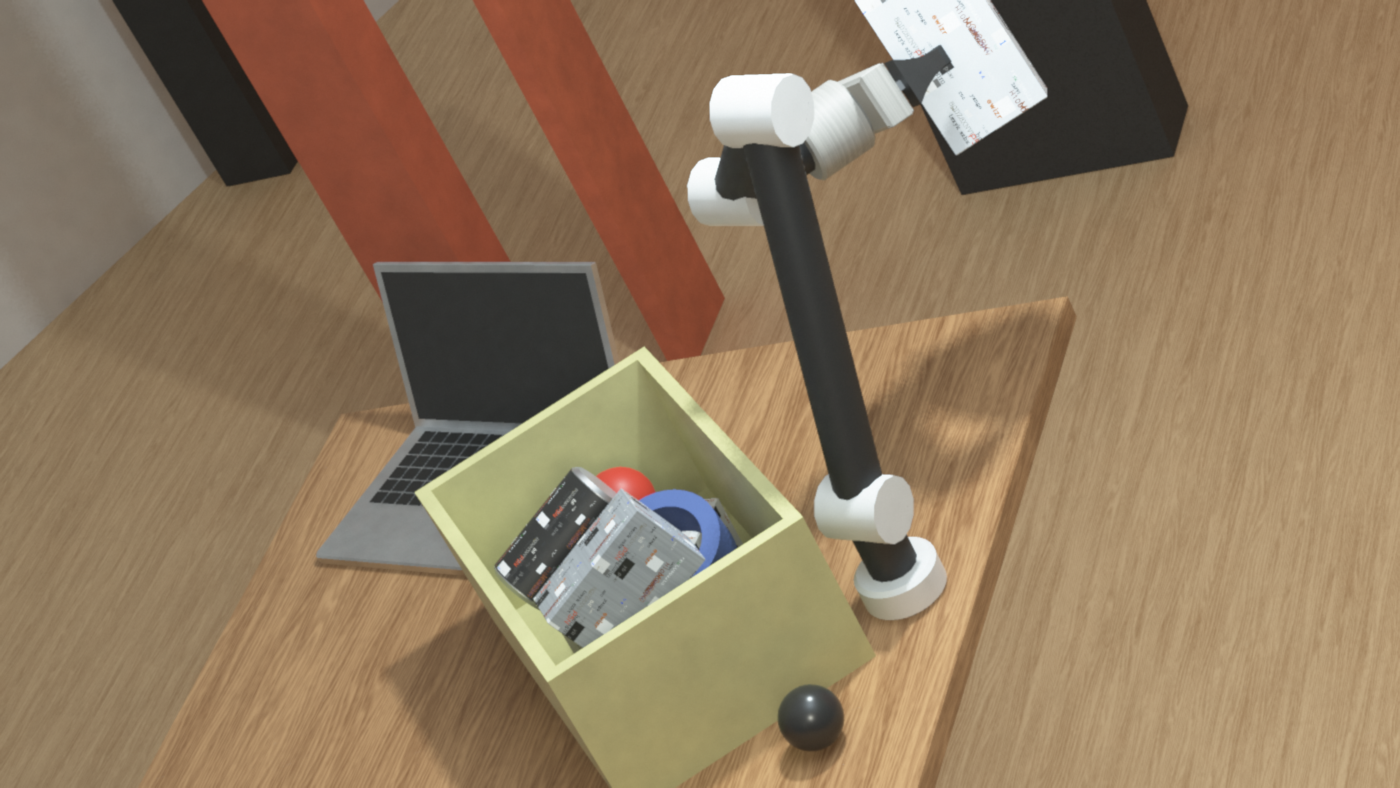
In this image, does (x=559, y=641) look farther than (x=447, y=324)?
No

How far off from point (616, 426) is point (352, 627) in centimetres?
36.6

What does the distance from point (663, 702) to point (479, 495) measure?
1.217ft

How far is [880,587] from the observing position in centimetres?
279.8

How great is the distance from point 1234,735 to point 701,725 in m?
1.248

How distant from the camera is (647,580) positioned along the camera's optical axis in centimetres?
273.3

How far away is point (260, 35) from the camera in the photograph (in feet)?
14.385

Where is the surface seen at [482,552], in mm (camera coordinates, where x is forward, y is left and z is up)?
(3020, 209, -153)

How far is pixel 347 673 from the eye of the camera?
3.102 meters

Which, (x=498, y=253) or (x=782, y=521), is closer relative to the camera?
(x=782, y=521)

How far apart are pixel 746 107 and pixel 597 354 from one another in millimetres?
612

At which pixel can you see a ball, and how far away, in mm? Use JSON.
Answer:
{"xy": [810, 717], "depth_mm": 2679}

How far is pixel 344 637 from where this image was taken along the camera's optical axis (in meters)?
3.153

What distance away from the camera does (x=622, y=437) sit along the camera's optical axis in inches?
119.18

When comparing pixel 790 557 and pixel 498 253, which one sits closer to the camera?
pixel 790 557

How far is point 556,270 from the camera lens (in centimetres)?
317.1

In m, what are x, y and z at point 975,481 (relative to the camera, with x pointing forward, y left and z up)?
(2.920, -0.256, -0.081)

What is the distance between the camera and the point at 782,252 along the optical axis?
2.672 meters
